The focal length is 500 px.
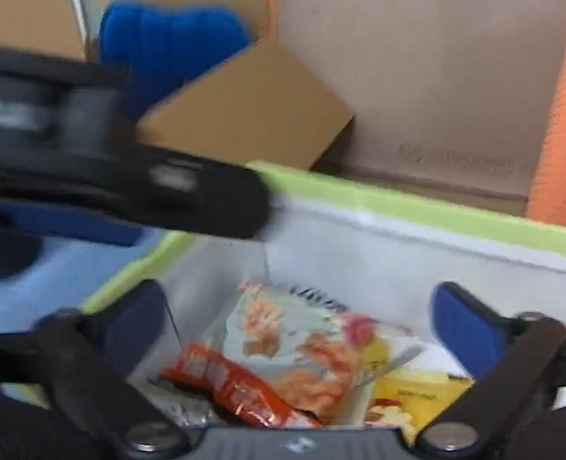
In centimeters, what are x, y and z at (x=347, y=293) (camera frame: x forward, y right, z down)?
(27.2, 3.4, 3.4)

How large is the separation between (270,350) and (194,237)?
0.207ft

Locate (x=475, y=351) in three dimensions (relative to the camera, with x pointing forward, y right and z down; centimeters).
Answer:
(11.3, 4.5, 3.0)

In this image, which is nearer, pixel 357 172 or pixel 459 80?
pixel 459 80

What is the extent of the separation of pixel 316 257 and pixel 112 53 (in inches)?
26.23

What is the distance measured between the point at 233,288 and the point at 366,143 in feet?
1.535

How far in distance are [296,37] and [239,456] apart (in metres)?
0.666

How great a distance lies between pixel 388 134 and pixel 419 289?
0.455 m

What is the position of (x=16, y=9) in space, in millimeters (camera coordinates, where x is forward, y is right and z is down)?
(415, -266, -206)

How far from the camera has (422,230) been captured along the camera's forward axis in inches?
8.80

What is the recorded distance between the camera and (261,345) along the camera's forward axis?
21.1cm

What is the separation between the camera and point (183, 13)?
679mm

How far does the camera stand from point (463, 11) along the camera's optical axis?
534 mm

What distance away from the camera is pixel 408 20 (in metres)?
0.572

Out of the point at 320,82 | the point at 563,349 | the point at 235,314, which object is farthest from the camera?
the point at 320,82

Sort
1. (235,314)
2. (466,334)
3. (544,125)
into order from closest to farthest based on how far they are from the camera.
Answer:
1. (466,334)
2. (235,314)
3. (544,125)

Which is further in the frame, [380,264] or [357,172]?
[357,172]

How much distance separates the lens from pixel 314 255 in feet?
0.884

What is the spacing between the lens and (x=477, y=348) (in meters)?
0.112

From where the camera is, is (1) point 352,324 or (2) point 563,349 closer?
(2) point 563,349

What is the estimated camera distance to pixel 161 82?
0.766 metres

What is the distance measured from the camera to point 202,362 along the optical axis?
205mm

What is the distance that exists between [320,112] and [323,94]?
0.037 metres
